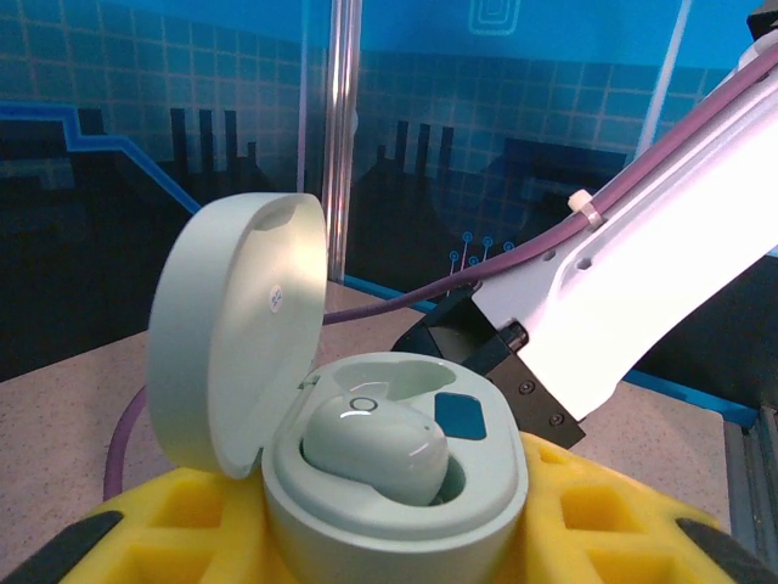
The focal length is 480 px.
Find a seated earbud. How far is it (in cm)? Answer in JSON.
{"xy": [371, 441], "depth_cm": 6.2}
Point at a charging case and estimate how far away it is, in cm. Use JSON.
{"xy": [238, 301], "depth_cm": 6.9}
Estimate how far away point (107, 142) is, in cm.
55.7
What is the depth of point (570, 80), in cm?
65.5
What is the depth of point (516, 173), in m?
0.729
